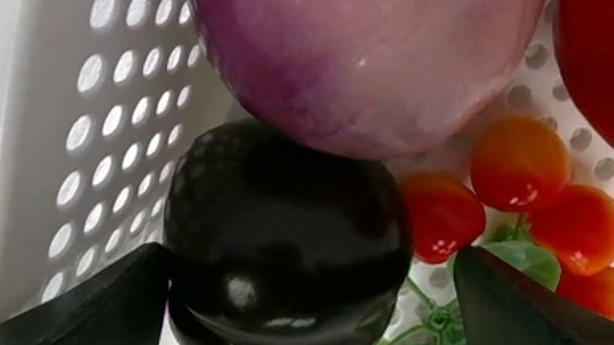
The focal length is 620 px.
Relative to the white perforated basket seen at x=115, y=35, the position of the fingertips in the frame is lower.
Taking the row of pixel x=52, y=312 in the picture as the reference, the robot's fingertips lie above it.
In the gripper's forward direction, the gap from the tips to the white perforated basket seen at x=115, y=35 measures 0.010 meters.
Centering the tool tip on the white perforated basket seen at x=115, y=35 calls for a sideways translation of 0.035 meters to the left.
